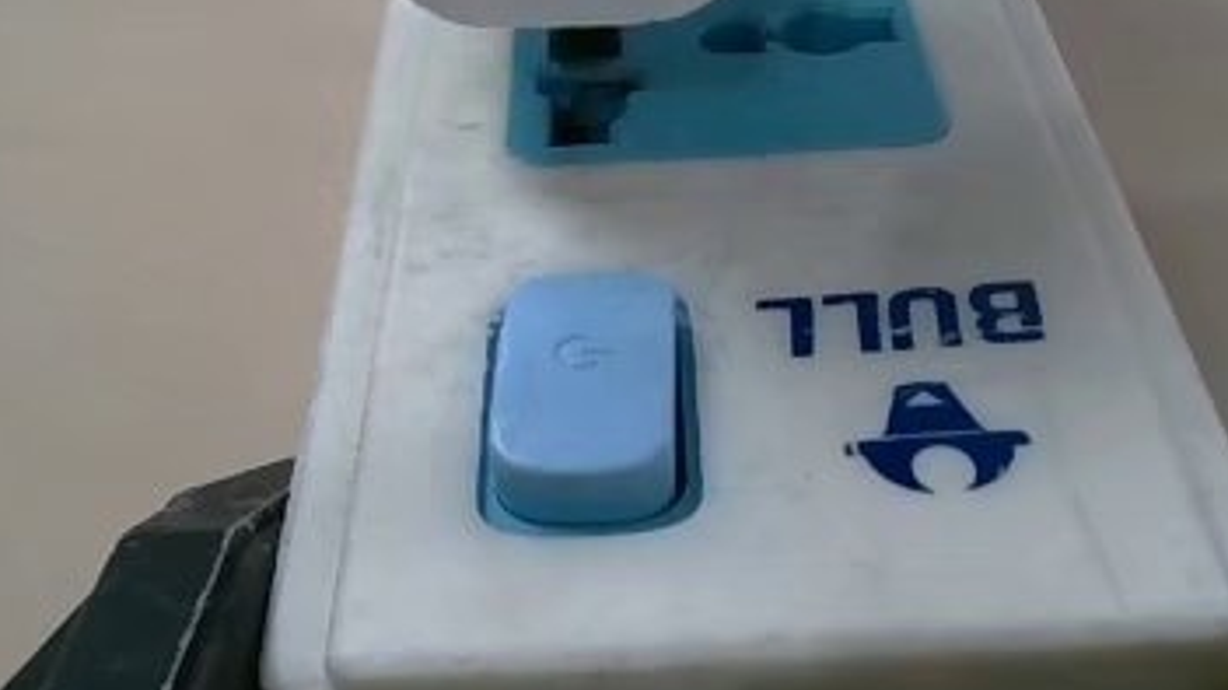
How wide must the gripper open to fit around the small blue switch seen at <579, 425>? Roughly is fine. Answer: The width of the small blue switch seen at <579, 425> is 11 millimetres.
Looking at this photo, what's the depth of the small blue switch seen at <579, 425>? Roughly is fine. Answer: In camera coordinates, the small blue switch seen at <579, 425> has a depth of 78 millimetres.
